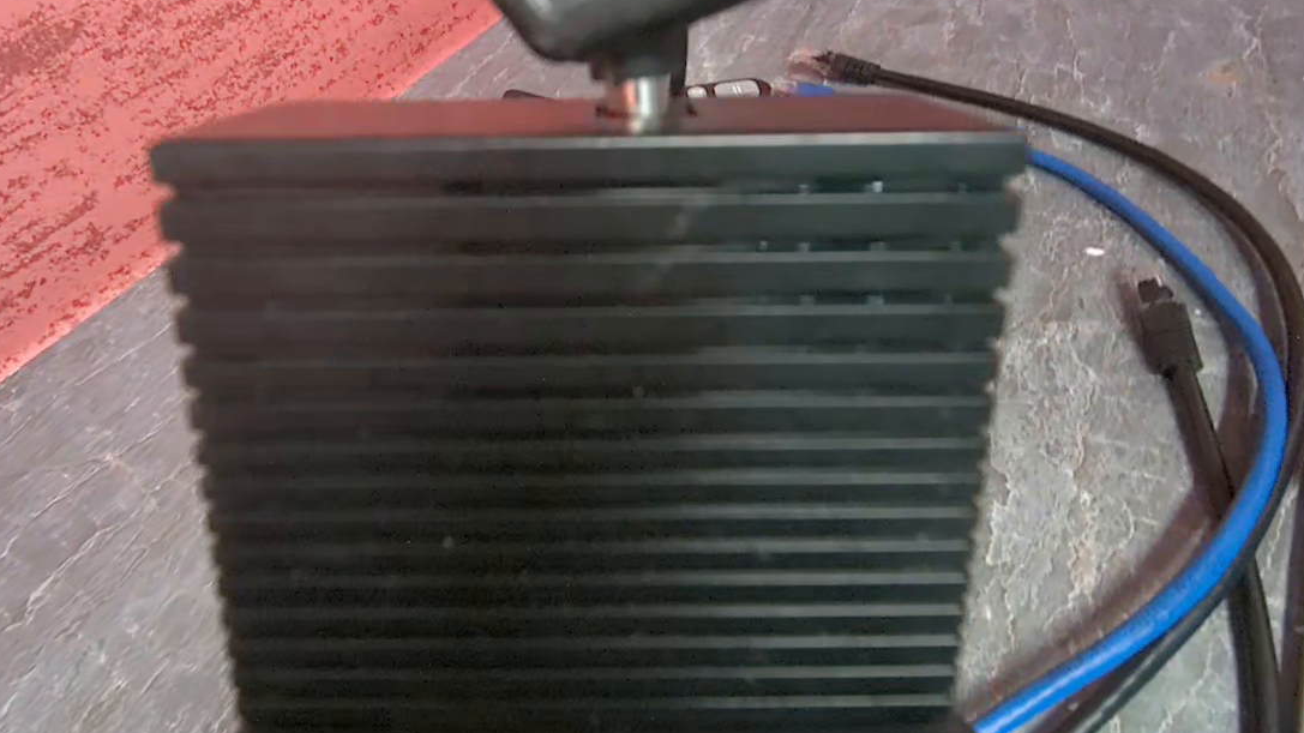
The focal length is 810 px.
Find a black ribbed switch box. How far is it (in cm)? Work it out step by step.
Location: (590, 377)
Opposite edges: (214, 542), (971, 542)
Size in pixels = 971 - 214 = 757 px
Physical size ≈ 6.4 cm
Depth = focal length · physical size / size in pixels = 810 · 6.4 / 757 = 6.8 cm
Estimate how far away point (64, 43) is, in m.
0.44
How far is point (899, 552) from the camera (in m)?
0.07
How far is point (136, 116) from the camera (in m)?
0.48
